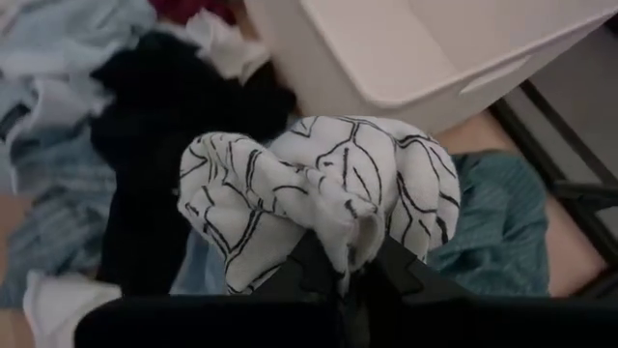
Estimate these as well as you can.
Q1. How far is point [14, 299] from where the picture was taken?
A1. 34.3 centimetres

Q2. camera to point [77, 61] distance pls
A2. 32.7 centimetres

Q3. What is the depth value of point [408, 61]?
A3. 47.6 centimetres

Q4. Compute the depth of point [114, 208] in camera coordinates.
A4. 30.4 centimetres

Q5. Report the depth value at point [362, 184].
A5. 9.7 centimetres

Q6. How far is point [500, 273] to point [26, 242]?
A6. 54.2 centimetres

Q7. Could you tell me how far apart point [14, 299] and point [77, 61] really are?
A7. 26.9 centimetres

